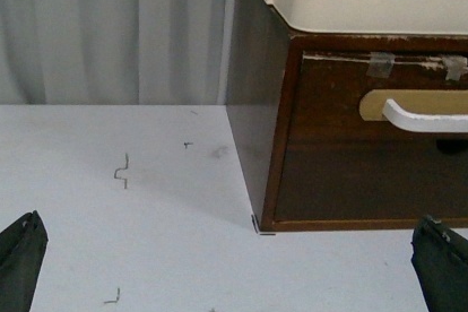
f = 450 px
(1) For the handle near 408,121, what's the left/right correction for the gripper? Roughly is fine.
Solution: Around 18 cm right.
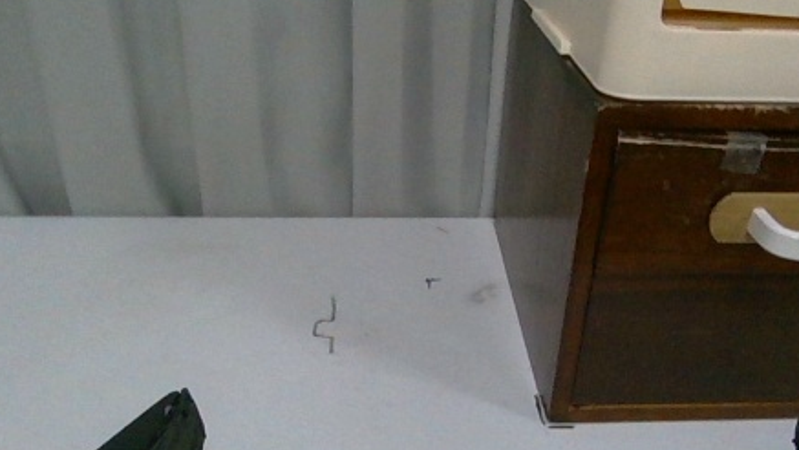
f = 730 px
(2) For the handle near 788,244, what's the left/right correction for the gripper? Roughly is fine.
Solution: Around 18 cm right.
